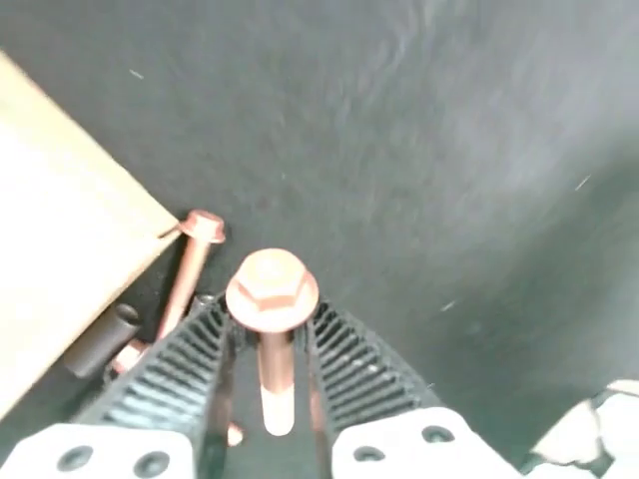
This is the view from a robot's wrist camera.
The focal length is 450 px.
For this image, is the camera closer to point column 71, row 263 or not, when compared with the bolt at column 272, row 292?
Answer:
no
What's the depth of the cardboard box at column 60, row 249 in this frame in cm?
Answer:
21.3
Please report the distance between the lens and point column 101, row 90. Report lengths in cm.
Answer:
21.2
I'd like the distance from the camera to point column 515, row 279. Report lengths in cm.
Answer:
22.6
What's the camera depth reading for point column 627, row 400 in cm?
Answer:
23.2
